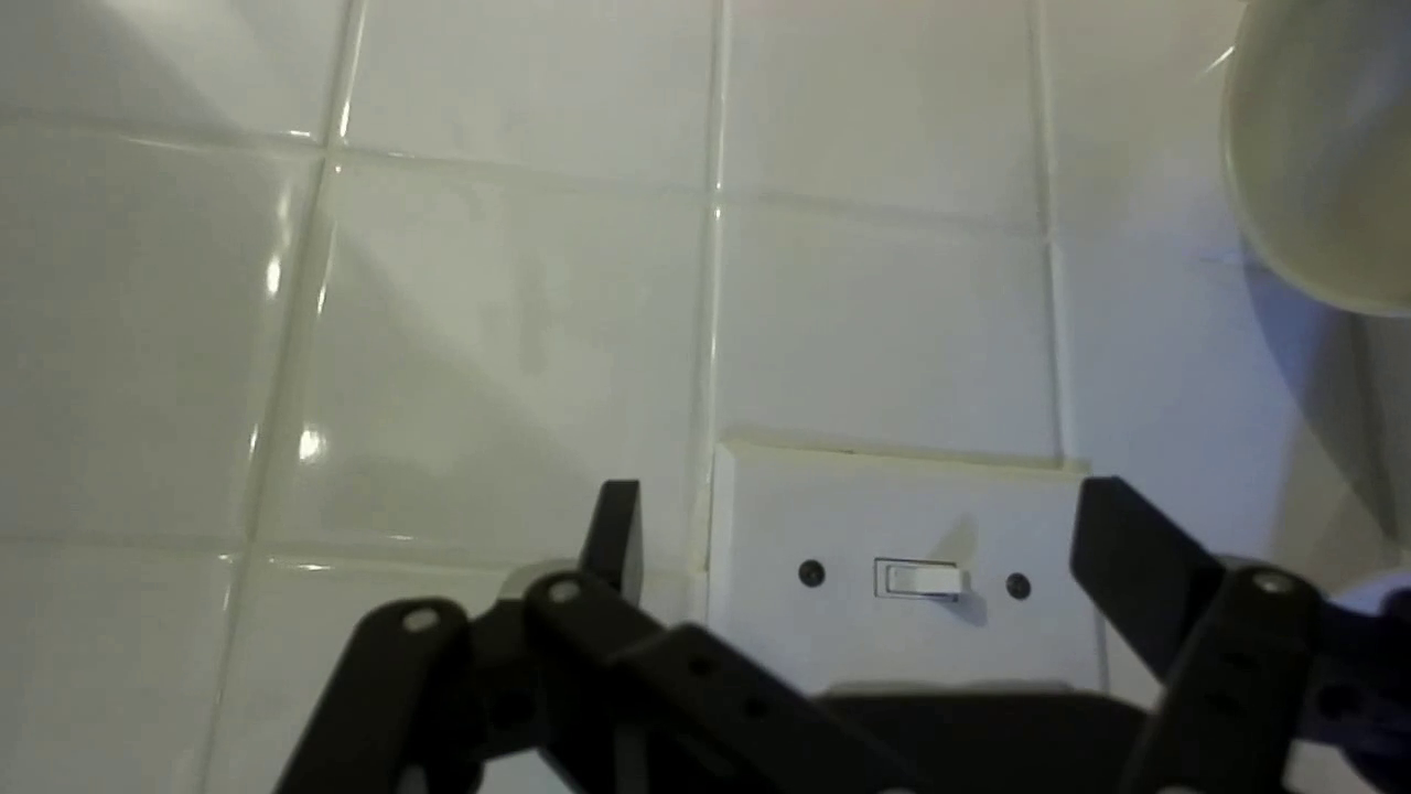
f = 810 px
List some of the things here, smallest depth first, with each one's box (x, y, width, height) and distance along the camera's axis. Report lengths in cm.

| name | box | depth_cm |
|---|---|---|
| white light switch | [876, 559, 89, 42] | 22.2 |
| white bowl | [1221, 0, 190, 315] | 25.0 |

